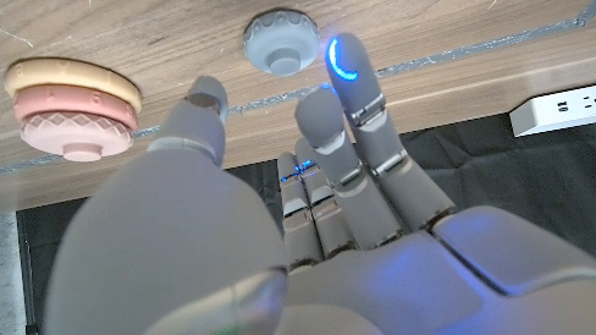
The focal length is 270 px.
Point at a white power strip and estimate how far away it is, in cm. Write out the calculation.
Position in the image: (589, 105)
Opposite edges: (571, 91), (578, 125)
Span in pixels = √((578 − 571)² + (125 − 91)²) = 35 px
True span ≈ 5.2 cm
Distance = focal length × true span / span in pixels = 270 × 5.2 / 35 = 40.1 cm
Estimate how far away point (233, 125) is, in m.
0.377
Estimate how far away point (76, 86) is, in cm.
21.3
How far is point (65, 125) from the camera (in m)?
0.208
